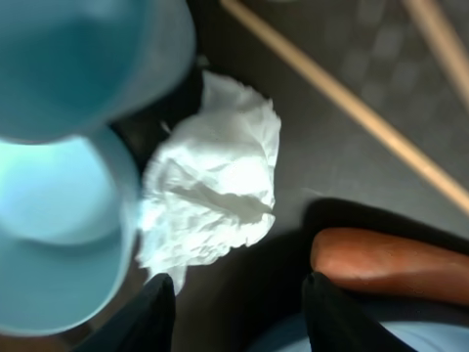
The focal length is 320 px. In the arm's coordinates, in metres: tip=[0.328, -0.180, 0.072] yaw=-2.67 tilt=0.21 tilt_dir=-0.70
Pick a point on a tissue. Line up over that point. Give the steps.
Tissue: pixel (207, 203)
Spot straight below the gripper: (249, 201)
Offset right in the image ~ -0.015 m
Offset up in the image ~ 0.014 m
Image right, in the arm's axes = (cos(yaw), sin(yaw)) = (cos(-2.67), sin(-2.67)) = (-0.891, -0.454)
Image up, in the arm's axes = (-sin(yaw), cos(yaw)) = (0.454, -0.891)
Move = offset right * image right + offset up * image up = -0.015 * (-0.891, -0.454) + 0.014 * (0.454, -0.891) = (0.020, -0.006) m
New position = tip + move = (0.328, -0.180) + (0.020, -0.006) = (0.348, -0.186) m
Length of the move = sqrt(0.020**2 + (-0.006)**2) = 0.021 m
Lined up before moving (within 0.02 m)? 0.021 >= 0.02, so no
